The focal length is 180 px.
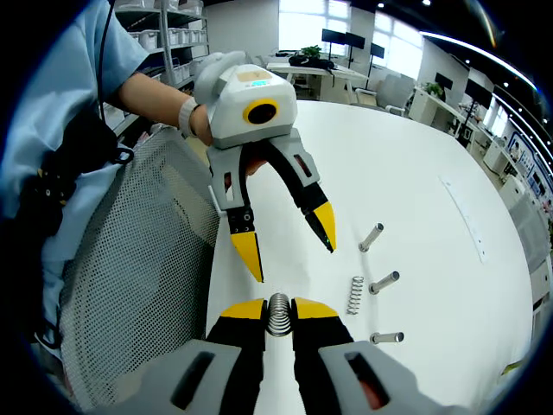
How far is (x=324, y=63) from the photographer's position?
1527 millimetres

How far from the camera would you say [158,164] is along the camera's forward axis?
219mm

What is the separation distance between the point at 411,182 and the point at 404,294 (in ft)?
0.919

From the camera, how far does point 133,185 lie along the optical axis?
18.2 cm

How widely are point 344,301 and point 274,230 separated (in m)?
0.147

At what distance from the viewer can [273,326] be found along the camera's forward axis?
0.087 metres

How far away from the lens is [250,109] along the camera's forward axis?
0.116 m

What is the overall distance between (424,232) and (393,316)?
183 mm

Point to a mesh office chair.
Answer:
(138,284)

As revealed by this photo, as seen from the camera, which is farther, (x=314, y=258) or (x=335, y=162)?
(x=335, y=162)

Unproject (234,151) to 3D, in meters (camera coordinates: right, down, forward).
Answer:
(-0.043, -0.060, 0.163)

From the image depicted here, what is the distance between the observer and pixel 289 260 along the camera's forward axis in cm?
25.0

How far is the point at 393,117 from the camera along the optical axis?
2.079ft

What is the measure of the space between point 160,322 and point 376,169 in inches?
19.56

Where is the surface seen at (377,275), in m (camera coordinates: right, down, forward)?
(0.143, 0.090, 0.233)

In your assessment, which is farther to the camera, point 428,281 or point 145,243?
point 428,281

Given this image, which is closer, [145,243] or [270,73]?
[270,73]

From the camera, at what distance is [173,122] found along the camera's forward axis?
7.78 inches
